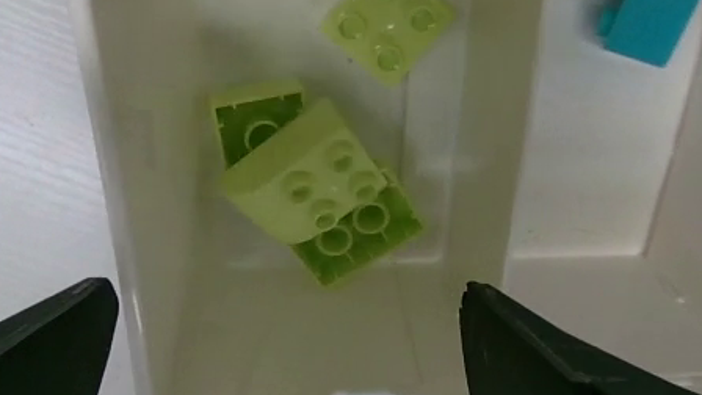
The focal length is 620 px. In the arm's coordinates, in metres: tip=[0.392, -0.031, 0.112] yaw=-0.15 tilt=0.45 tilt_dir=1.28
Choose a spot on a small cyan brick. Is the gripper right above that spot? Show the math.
Small cyan brick: pixel (655, 2)
Spot straight below the gripper: (272, 199)
Error right in the picture ≈ 0.117 m
Error up in the picture ≈ 0.061 m
Picture right, in the arm's axes = (cos(yaw), sin(yaw)) = (cos(-0.15), sin(-0.15)) = (0.989, -0.149)
Picture up, in the arm's axes = (-sin(yaw), cos(yaw)) = (0.149, 0.989)
Move = error right · picture right + error up · picture up = 0.117 · (0.989, -0.149) + 0.061 · (0.149, 0.989) = (0.125, 0.043) m
Target = tip + move = (0.392, -0.031) + (0.125, 0.043) = (0.517, 0.012) m
Distance to move = √(0.125² + 0.043²) = 0.132 m
Lined up (within 0.02 m)? 0.132 ≥ 0.02, so no
